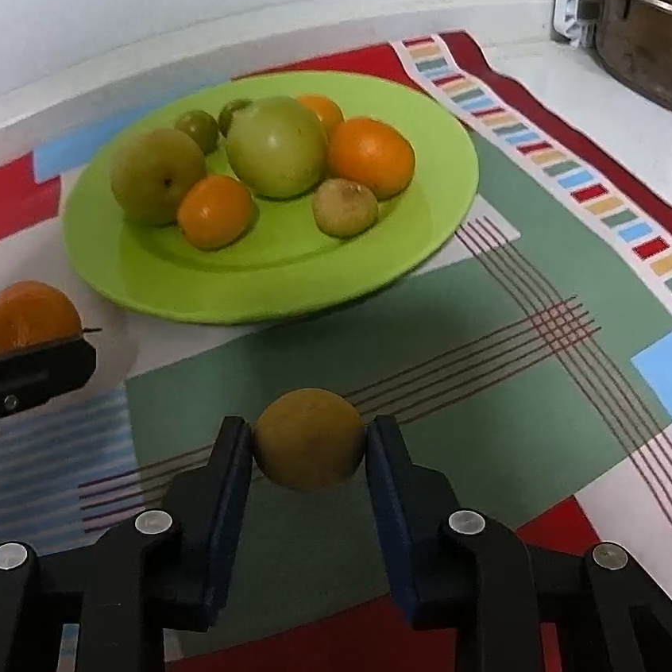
Prompt: I'm about to grab the orange at pixel column 364, row 151. How wide is it?
Response: 4.2 cm.

Prompt: Of the two, the small yellow fruit at pixel column 307, row 441 and the green plate at pixel column 285, row 269, which one is farther back?
Response: The green plate.

Prompt: I'd like the distance from the camera to the orange at pixel column 364, row 151.
Response: 21.3 cm.

